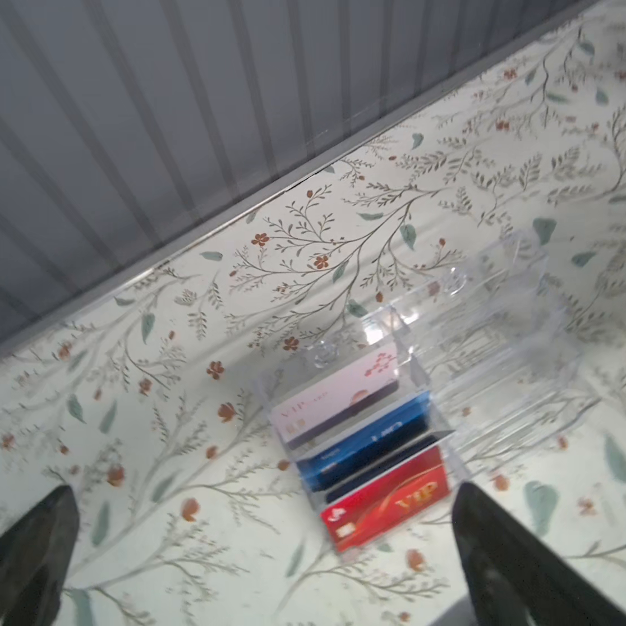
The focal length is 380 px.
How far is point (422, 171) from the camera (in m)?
0.420
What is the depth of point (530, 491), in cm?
25.7
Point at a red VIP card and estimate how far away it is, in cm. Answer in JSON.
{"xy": [413, 484], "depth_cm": 24.6}
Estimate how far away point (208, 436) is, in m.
0.324
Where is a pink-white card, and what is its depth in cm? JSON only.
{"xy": [368, 374], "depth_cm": 23.6}
